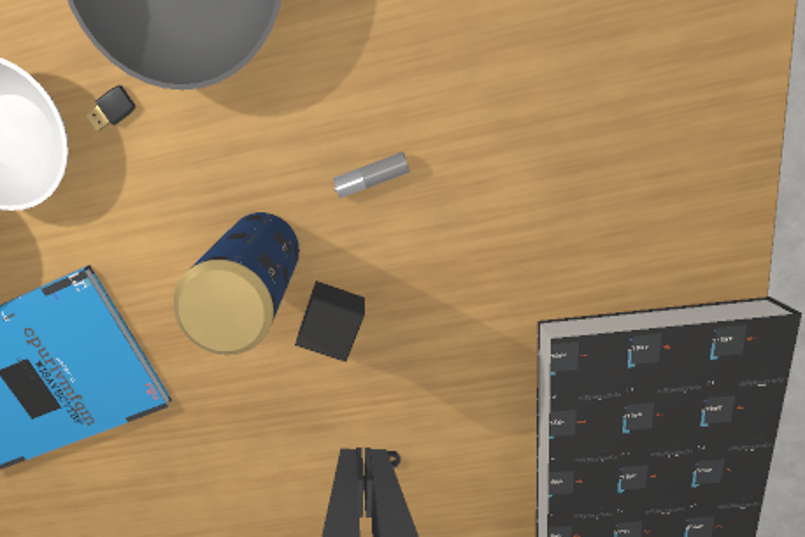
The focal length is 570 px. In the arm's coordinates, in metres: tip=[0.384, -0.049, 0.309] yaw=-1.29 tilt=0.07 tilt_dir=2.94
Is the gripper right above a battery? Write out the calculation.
Battery: at (370, 174)
Going straight down, the gripper lands at: (366, 219)
Gap right in the picture ≈ 0.002 m
Gap up in the picture ≈ 0.033 m
Picture right, in the arm's axes = (cos(yaw), sin(yaw)) = (cos(-1.29), sin(-1.29)) = (0.277, -0.961)
Picture up, in the arm's axes = (-sin(yaw), cos(yaw)) = (0.961, 0.277)
Move = gap right × picture right + gap up × picture up = 0.002 × (0.277, -0.961) + 0.033 × (0.961, 0.277) = (0.032, 0.007) m
New position = tip + move = (0.384, -0.049) + (0.032, 0.007) = (0.416, -0.042) m
Length of the move = √(0.032² + 0.007²) = 0.033 m
Lined up (within 0.02 m)? 0.033 ≥ 0.02, so no
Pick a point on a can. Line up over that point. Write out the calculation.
Can: at (237, 285)
Going straight down, the gripper lands at: (366, 219)
Gap right in the picture ≈ -0.065 m
Gap up in the picture ≈ -0.007 m
Picture right, in the arm's axes = (cos(yaw), sin(yaw)) = (cos(-1.29), sin(-1.29)) = (0.277, -0.961)
Picture up, in the arm's axes = (-sin(yaw), cos(yaw)) = (0.961, 0.277)
Move = gap right × picture right + gap up × picture up = -0.065 × (0.277, -0.961) + (-0.007) × (0.961, 0.277) = (-0.025, 0.061) m
New position = tip + move = (0.384, -0.049) + (-0.025, 0.061) = (0.359, 0.012) m
Length of the move = √((-0.025)² + 0.061²) = 0.066 m
Lined up to begin with (within 0.02 m)? 0.066 ≥ 0.02, so no
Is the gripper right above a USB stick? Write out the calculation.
USB stick: at (111, 107)
Going straight down, the gripper lands at: (366, 219)
Gap right in the picture ≈ -0.171 m
Gap up in the picture ≈ 0.072 m
Picture right, in the arm's axes = (cos(yaw), sin(yaw)) = (cos(-1.29), sin(-1.29)) = (0.277, -0.961)
Picture up, in the arm's axes = (-sin(yaw), cos(yaw)) = (0.961, 0.277)
Move = gap right × picture right + gap up × picture up = -0.171 × (0.277, -0.961) + 0.072 × (0.961, 0.277) = (0.022, 0.184) m
New position = tip + move = (0.384, -0.049) + (0.022, 0.184) = (0.406, 0.135) m
Length of the move = √(0.022² + 0.184²) = 0.185 m
Lined up (within 0.02 m)? 0.185 ≥ 0.02, so no
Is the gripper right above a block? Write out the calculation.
Block: at (330, 322)
Going straight down, the gripper lands at: (366, 219)
Gap right in the picture ≈ -0.022 m
Gap up in the picture ≈ -0.063 m
Picture right, in the arm's axes = (cos(yaw), sin(yaw)) = (cos(-1.29), sin(-1.29)) = (0.277, -0.961)
Picture up, in the arm's axes = (-sin(yaw), cos(yaw)) = (0.961, 0.277)
Move = gap right × picture right + gap up × picture up = -0.022 × (0.277, -0.961) + (-0.063) × (0.961, 0.277) = (-0.067, 0.004) m
New position = tip + move = (0.384, -0.049) + (-0.067, 0.004) = (0.317, -0.045) m
Length of the move = √((-0.067)² + 0.004²) = 0.067 m
Lined up (within 0.02 m)? 0.067 ≥ 0.02, so no
